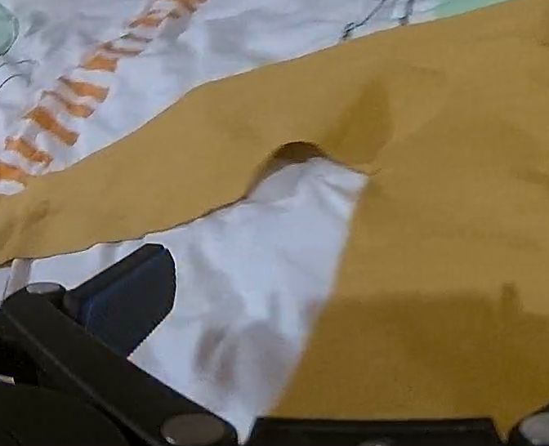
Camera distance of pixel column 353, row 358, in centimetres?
Roughly 26.7 centimetres.
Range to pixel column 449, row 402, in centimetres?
Estimated at 23.1 centimetres.
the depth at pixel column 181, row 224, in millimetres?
Roughly 389 millimetres from the viewpoint.
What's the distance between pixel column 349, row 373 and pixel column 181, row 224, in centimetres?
Estimated: 16.8 centimetres.
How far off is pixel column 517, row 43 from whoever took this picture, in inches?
Roughly 13.3 inches from the viewpoint.
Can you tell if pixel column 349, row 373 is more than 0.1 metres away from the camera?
yes
